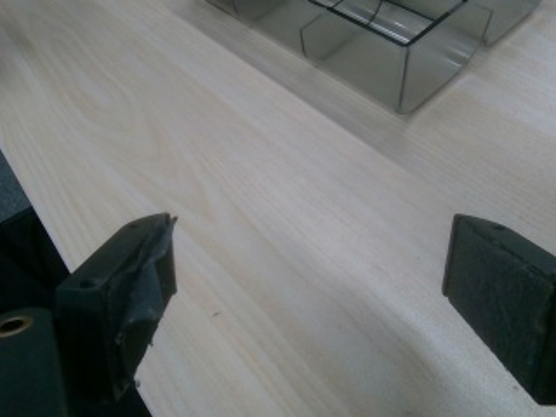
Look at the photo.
Given the point at <0, 40> and the point at <438, 365>, return the one farther from the camera. Use a full sentence.
Of the point at <0, 40> and the point at <438, 365>, the one farther from the camera is the point at <0, 40>.

hey which is further back, the point at <131, 204> or the point at <235, 381>
Use a full sentence.
Of the point at <131, 204> and the point at <235, 381>, the more remote from the camera is the point at <131, 204>.

What's the distance to the point at <287, 320> from the camera position? Use a full sentence.
From the viewpoint of this photo, the point at <287, 320> is 141 millimeters away.

What's the camera's distance to the point at <225, 348>? Use a full sentence.
As far as I can tell, the point at <225, 348> is 139 millimeters from the camera.

Judge whether the point at <202, 318> lies more than 300 millimeters away from the camera. Reply YES or NO.
NO

